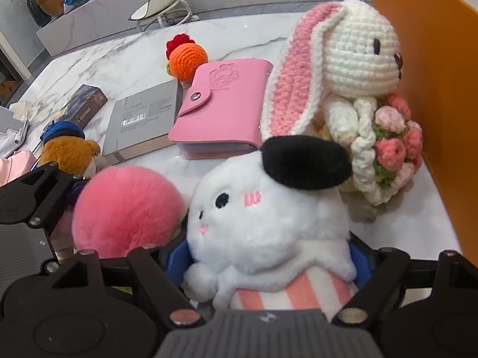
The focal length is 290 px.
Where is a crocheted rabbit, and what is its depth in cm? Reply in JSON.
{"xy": [355, 70], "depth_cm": 12.8}
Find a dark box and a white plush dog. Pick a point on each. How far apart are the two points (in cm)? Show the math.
Dark box: at (83, 104), depth ≈ 29.6 cm
White plush dog: at (267, 215), depth ≈ 9.5 cm
Difference in the image plane ≈ 24.9 cm
Depth difference = 29.6 - 9.5 = 20.1 cm
Distance = √(difference in the image plane² + depth difference²) = √(24.9² + 20.1²) = 32.0 cm
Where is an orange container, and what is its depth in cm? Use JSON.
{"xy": [465, 108], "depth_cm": 12.2}
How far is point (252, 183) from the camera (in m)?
0.102
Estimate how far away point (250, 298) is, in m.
0.090
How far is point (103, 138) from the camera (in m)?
0.283
